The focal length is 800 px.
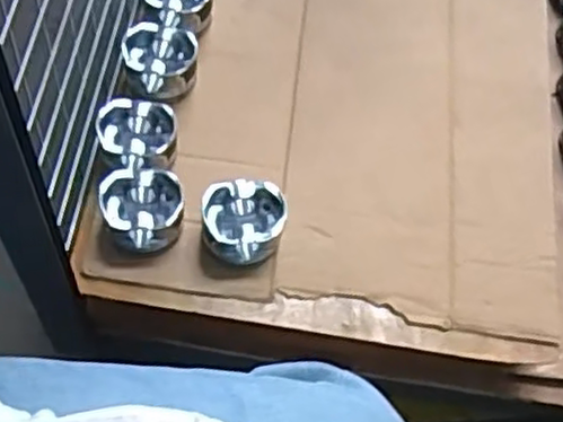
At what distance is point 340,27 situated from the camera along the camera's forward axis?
1036 mm

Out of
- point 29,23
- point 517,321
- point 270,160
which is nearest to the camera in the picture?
point 29,23

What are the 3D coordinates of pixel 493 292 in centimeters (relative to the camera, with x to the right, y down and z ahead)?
(22.1, 8.5, 85.5)

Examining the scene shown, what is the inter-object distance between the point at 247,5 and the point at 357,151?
0.830ft

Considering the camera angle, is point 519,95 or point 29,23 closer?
point 29,23

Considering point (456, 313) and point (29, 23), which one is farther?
point (456, 313)

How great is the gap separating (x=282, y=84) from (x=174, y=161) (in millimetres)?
200

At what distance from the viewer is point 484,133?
3.153 ft

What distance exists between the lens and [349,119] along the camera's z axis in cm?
97.3

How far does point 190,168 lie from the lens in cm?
89.6

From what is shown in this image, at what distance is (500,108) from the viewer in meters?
0.974

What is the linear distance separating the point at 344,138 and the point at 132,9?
0.307 meters

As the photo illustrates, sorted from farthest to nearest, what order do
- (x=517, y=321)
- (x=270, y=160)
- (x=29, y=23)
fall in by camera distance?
(x=270, y=160) → (x=517, y=321) → (x=29, y=23)

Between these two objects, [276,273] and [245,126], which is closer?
[276,273]

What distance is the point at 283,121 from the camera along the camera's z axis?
3.187ft

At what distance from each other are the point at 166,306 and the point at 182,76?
0.893 ft

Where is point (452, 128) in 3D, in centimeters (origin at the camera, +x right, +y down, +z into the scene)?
(20.3, -9.9, 96.8)

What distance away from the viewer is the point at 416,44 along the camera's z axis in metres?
1.030

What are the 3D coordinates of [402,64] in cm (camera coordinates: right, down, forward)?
(15.1, -18.3, 101.5)

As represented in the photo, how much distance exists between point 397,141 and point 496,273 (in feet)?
0.644

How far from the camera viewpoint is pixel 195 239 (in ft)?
2.793

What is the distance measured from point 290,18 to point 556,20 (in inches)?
15.04

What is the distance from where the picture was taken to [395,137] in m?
0.960
